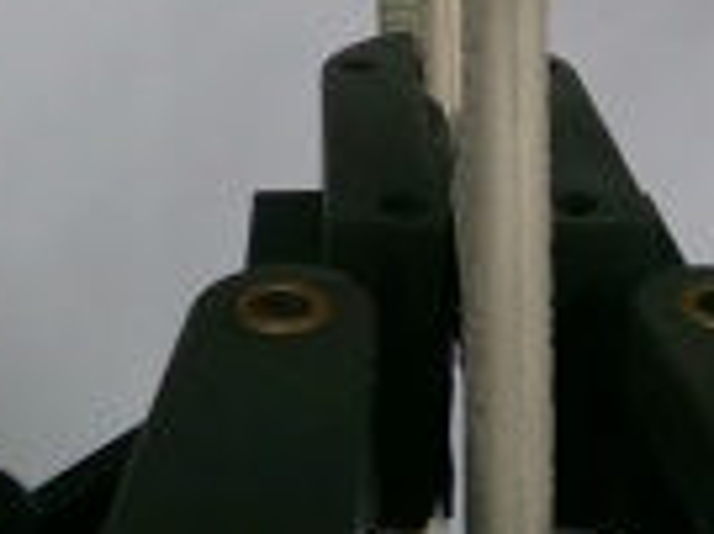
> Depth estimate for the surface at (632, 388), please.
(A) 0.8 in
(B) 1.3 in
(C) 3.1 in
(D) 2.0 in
(C) 3.1 in
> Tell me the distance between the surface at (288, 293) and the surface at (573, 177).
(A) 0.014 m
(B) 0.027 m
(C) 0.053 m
(B) 0.027 m
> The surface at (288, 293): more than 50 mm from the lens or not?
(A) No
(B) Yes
(B) Yes
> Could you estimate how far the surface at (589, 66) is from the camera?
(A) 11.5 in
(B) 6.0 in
(A) 11.5 in
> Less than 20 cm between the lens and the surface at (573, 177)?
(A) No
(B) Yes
(B) Yes
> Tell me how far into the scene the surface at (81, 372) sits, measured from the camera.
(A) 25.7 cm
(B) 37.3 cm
(A) 25.7 cm
